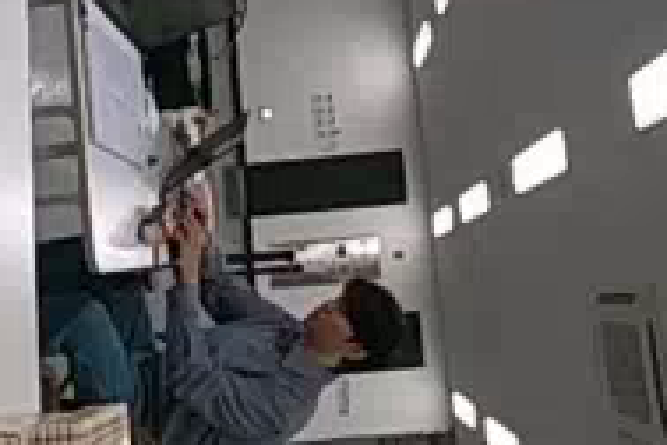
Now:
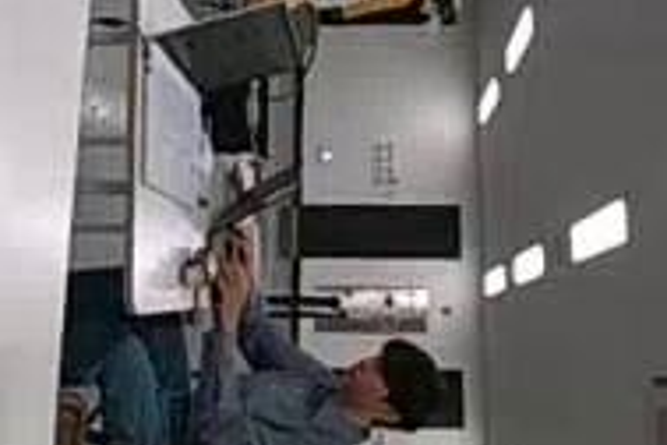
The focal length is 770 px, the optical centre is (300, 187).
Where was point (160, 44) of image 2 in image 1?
[94, 0]
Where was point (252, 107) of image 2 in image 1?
[192, 63]
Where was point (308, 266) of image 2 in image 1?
[259, 225]
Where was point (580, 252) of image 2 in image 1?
[523, 184]
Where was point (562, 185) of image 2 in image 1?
[500, 121]
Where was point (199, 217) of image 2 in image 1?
[149, 175]
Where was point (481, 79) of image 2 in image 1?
[413, 23]
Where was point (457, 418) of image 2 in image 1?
[417, 357]
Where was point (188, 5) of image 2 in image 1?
out of view
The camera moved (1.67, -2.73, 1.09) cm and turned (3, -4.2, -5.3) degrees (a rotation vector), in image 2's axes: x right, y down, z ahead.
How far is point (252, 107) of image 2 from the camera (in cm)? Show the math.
Match in image 1: (192, 63)
Lens distortion: small
Without the rotation = (192, 63) rotated by (-3, 4.2, 5.3) degrees = (259, 98)
Disparity in y = 98 - 107 = -9 px, too small to triangulate
Depth: about 172.7 cm
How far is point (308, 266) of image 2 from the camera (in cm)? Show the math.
Match in image 1: (259, 225)
Lens distortion: small
Without the rotation = (259, 225) rotated by (-3, 4.2, 5.3) degrees = (310, 264)
Disparity in x = 310 - 308 = 2 px, too small to triangulate
Depth: about 839.1 cm
